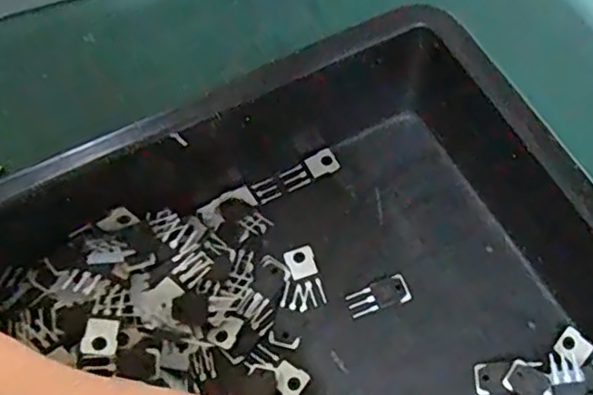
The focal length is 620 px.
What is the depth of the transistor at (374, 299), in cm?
33.9
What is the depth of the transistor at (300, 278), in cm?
33.9
